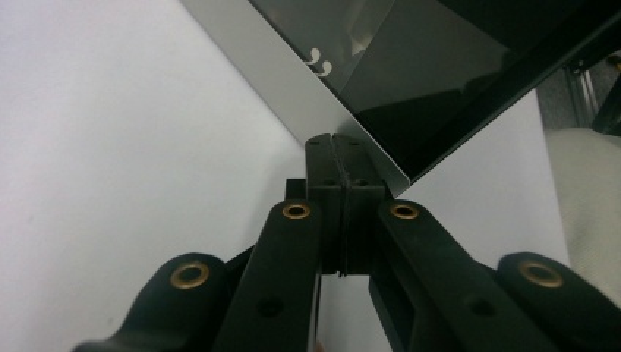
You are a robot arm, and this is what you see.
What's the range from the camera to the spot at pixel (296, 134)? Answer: I'd estimate 120 mm.
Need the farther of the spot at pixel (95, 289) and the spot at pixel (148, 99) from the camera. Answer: The spot at pixel (148, 99) is the more distant one.
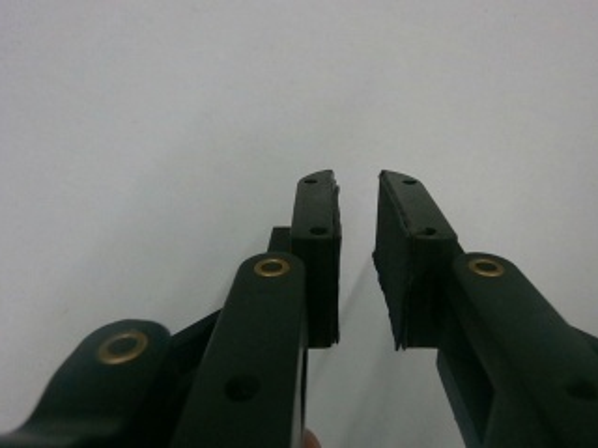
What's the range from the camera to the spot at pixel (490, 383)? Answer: I'd estimate 61 mm.
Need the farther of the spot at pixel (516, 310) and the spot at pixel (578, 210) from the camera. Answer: The spot at pixel (578, 210) is the more distant one.
